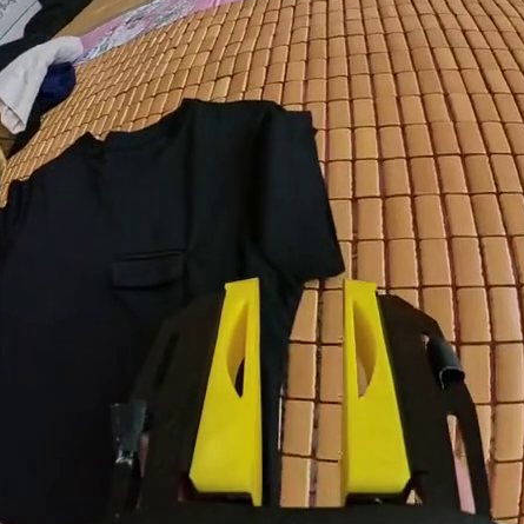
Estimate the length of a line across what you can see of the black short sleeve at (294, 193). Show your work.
Physical size ≈ 5.8 cm
Opposite edges: (257, 202), (325, 187)
Apparent size = √((325 − 257)² + (202 − 187)²) = 70 px
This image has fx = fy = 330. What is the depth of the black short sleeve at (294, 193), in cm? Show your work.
Distance from the camera = focal length × physical size / apparent size = 330 × 5.8 / 70 = 27.3 cm
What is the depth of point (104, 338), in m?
0.28
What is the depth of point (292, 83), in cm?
33.0
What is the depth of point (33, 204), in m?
0.38
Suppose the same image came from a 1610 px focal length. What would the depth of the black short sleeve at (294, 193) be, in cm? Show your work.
Distance from the camera = focal length × physical size / apparent size = 1610 × 5.8 / 70 = 133.4 cm
